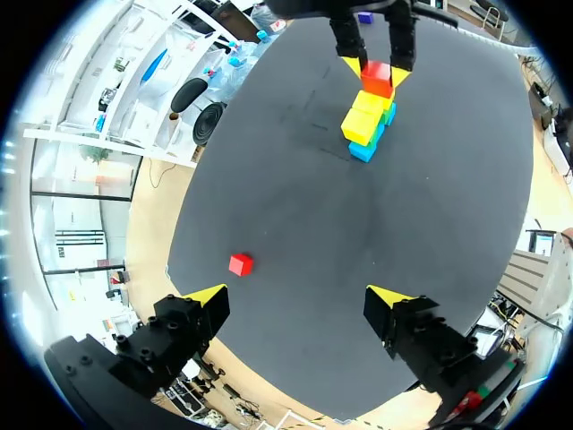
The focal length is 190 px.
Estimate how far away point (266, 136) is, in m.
0.337
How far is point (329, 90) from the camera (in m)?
0.287
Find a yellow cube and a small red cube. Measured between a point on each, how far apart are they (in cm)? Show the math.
Yellow cube: at (359, 124), depth ~ 18.3 cm
Small red cube: at (242, 263), depth ~ 31.7 cm
Difference in the image plane ~ 24.7 cm
Depth difference = 31.7 - 18.3 = 13.4 cm
Distance = sqrt(difference in the image plane**2 + depth difference**2) = sqrt(24.7**2 + 13.4**2) = 28.1 cm
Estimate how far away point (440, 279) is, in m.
0.210
